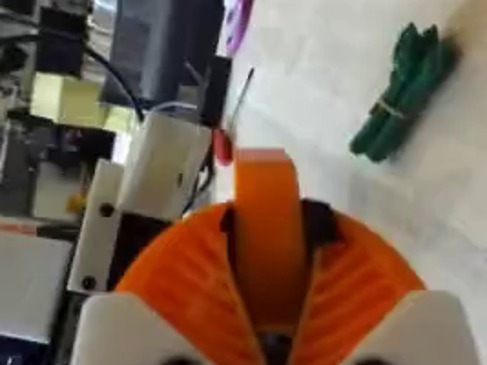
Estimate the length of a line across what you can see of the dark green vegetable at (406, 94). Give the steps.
Real span ≈ 9.2 cm
Endpoints: (376, 162), (437, 27)
Span in pixels = √((437 − 376)² + (162 − 27)²) = 148 px
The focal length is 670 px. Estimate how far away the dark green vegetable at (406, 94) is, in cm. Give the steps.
Depth = focal length × real span / span in pixels = 670 × 9.2 / 148 = 41.6 cm
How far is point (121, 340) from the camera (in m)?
0.148
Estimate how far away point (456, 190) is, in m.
0.377
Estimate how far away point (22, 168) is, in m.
5.241
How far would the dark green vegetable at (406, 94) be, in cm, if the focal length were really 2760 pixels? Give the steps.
Depth = focal length × real span / span in pixels = 2760 × 9.2 / 148 = 171.6 cm
